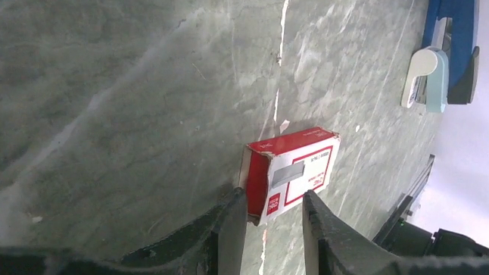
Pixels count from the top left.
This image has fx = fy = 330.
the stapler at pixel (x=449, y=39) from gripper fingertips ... 29.4 cm
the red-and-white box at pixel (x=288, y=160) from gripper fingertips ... 1.9 cm
